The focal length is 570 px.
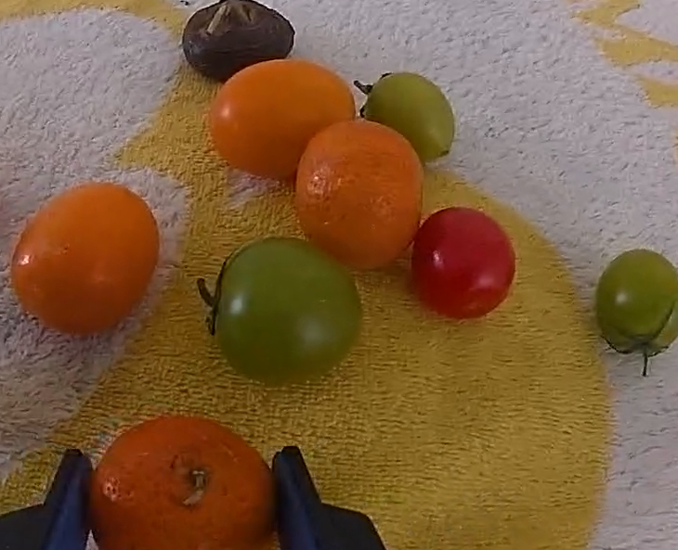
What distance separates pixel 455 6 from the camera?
0.810 feet

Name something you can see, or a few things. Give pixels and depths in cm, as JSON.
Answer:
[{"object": "dark brown fruit", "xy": [238, 36], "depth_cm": 18.8}, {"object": "bumpy orange mandarin", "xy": [184, 503], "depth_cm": 9.3}, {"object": "lone green tomato", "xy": [642, 299], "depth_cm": 14.3}]

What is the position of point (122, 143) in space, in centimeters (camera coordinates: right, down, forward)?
(-7.2, -4.6, 18.1)

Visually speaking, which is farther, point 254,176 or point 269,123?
point 254,176

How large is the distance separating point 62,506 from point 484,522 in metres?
0.097

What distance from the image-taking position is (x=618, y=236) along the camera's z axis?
0.182 meters

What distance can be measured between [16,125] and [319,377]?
0.477 ft

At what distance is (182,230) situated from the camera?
16.4 cm

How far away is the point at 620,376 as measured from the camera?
154mm

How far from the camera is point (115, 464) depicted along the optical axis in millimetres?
97

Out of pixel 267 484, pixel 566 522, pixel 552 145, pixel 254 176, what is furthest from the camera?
pixel 552 145

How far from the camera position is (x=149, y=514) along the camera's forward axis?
0.300 ft

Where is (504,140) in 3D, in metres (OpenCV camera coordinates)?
(0.062, -0.048, 0.200)

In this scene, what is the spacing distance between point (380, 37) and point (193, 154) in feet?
0.328

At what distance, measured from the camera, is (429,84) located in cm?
17.6

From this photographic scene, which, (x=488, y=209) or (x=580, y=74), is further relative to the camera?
(x=580, y=74)

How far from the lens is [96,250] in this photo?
0.416 ft

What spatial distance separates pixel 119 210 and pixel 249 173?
46mm
